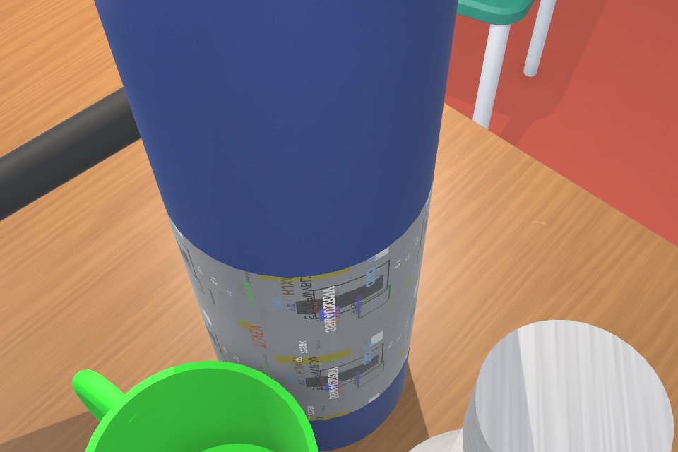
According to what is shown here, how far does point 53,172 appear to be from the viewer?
30.9 cm

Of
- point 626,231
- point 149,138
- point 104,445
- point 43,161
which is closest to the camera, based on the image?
point 149,138

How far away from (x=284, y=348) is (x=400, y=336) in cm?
5.3

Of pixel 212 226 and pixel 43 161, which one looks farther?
pixel 43 161

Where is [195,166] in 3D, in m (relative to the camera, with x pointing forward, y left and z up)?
(0.186, 0.035, 0.015)

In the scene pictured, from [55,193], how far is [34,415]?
5.22 inches

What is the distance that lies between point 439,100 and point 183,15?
0.241 feet

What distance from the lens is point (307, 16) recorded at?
15.1 centimetres

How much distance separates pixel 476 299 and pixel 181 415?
0.533ft

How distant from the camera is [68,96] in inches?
18.78

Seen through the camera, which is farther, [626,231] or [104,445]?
[626,231]

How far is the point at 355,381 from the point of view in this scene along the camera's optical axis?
29.1 centimetres

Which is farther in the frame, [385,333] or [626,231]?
[626,231]

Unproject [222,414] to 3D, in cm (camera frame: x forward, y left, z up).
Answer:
(31.6, 4.8, -7.8)

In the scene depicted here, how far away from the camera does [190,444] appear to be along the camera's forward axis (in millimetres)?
332

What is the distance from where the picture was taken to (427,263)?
404mm

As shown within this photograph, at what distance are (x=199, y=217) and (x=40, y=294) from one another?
0.23 metres

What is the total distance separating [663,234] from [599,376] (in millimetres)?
1375

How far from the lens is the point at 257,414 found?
0.31 m

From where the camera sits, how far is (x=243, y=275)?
223 mm

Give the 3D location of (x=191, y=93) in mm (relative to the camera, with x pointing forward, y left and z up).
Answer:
(163, 32, 28)

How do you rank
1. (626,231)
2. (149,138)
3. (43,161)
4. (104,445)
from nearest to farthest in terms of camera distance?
(149,138)
(104,445)
(43,161)
(626,231)

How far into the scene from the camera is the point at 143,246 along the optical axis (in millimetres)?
412
